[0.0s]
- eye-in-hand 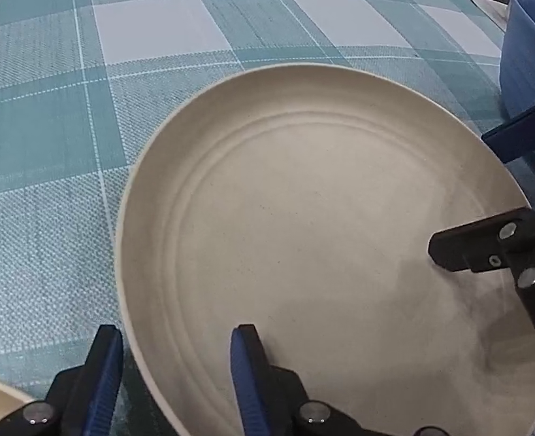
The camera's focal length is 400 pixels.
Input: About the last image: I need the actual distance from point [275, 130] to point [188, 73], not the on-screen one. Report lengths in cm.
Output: 6.5 cm.
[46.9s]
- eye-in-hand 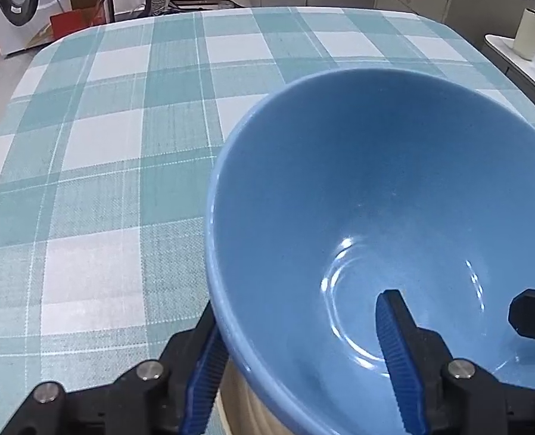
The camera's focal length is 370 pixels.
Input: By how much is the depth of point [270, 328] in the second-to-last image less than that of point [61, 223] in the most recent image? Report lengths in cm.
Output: 10.8 cm.
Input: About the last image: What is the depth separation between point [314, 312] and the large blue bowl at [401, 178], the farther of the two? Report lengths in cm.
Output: 2.6 cm.
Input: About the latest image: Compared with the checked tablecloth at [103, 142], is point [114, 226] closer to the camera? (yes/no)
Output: Yes.
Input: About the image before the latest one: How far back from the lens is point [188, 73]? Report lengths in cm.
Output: 20.9 cm.
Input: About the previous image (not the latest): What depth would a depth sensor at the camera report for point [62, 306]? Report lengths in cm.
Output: 13.0 cm.
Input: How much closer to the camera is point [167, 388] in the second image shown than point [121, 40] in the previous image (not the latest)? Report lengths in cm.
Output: 13.9 cm.
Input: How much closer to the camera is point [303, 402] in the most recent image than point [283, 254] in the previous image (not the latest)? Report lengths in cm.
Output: 8.3 cm.
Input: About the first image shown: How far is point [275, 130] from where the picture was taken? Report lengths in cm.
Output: 18.6 cm.
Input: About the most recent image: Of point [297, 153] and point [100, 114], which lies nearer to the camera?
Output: Point [297, 153].
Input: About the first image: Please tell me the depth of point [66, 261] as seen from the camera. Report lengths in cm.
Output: 13.9 cm.
